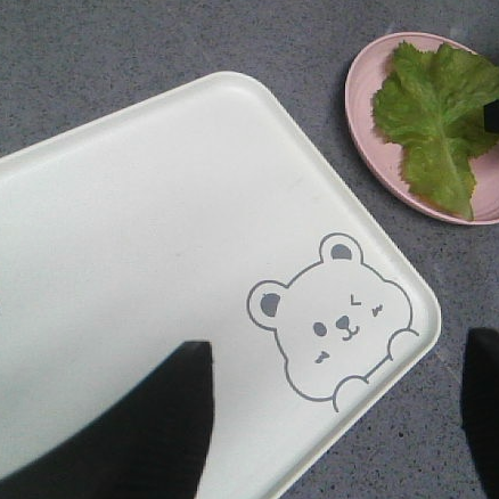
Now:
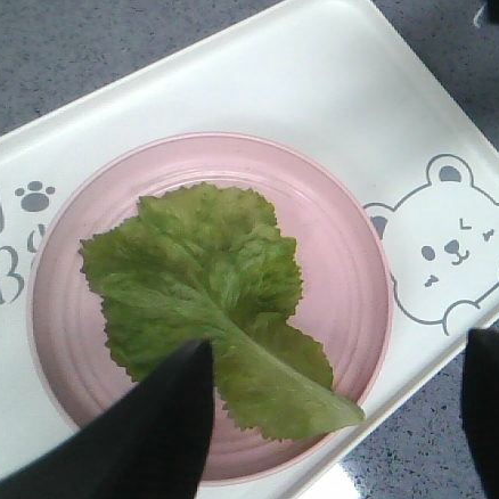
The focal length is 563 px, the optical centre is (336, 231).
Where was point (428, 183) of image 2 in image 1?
[321, 261]
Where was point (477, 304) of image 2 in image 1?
[366, 379]
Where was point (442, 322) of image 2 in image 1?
[332, 399]
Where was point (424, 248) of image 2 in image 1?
[316, 325]
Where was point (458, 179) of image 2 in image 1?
[349, 257]
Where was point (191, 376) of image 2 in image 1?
on the gripper
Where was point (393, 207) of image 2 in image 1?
[286, 285]
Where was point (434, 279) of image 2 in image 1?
[325, 355]
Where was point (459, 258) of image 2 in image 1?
[349, 333]
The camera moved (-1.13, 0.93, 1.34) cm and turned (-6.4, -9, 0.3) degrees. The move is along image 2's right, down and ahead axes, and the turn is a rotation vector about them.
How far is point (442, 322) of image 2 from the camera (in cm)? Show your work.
Match in image 1: (332, 399)
Lens distortion: small
Without the rotation = (332, 399) rotated by (6.4, 9, -0.3) degrees = (421, 334)
Shift in x = 421 − 442 = -21 px
Pixels from centre = 421 − 336 = 85 px
Depth = (focal length × move right − pixels from centre × move ahead) / shift = (563 × (-1.13) − 85 × 1.34) / (-21) = (-636.19 − 113.9) / (-21) = -750.09 / (-21) = 35.7 cm
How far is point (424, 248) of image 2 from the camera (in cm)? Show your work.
Match in image 1: (316, 325)
Lens distortion: small
Without the rotation = (316, 325) rotated by (6.4, 9, -0.3) degrees = (405, 261)
Shift in x = 405 − 424 = -19 px
Pixels from centre = 405 − 336 = 69 px
Depth = (focal length × move right − pixels from centre × move ahead) / shift = (563 × (-1.13) − 69 × 1.34) / (-19) = (-636.19 − 92.46) / (-19) = -728.65 / (-19) = 38.4 cm
